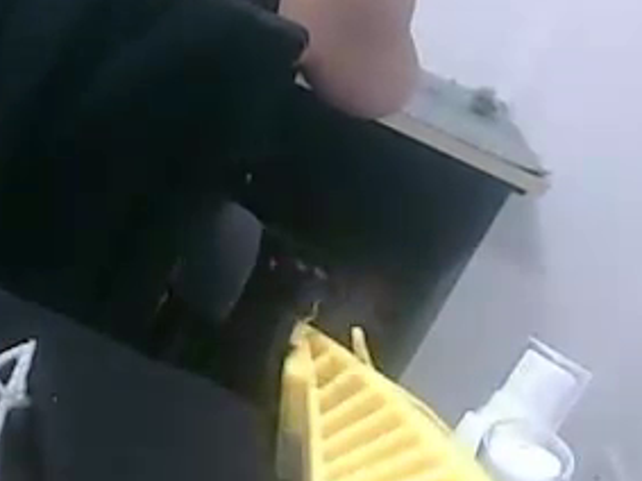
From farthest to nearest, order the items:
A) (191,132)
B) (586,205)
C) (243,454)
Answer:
(586,205) > (191,132) > (243,454)

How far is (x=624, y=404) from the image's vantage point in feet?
5.361

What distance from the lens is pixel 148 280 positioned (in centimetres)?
63.6

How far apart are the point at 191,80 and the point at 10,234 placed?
130 mm

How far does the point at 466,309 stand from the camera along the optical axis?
5.967 feet

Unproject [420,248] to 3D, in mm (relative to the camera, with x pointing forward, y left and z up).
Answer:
(1707, -157, -12)

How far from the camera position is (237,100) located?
1.883 ft

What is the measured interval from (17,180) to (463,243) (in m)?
1.228

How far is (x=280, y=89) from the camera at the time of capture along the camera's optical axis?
0.589 metres

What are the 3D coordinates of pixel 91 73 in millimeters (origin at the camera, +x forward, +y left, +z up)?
(517, 117, 86)

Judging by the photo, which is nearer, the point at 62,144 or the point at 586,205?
the point at 62,144

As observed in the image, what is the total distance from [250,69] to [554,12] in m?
1.287

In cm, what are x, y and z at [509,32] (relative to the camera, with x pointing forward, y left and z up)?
(176.6, -30.8, 34.5)

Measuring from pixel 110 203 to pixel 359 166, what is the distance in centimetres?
112.8

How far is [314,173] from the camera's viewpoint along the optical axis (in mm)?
1691

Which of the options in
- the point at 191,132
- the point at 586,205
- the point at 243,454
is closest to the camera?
the point at 243,454

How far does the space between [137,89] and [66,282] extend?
131mm

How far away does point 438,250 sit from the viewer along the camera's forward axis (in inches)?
67.02

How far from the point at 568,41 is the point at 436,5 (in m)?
0.217

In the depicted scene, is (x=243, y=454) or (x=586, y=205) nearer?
(x=243, y=454)

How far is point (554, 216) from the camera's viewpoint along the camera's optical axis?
1763mm

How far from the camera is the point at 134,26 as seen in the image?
514 mm
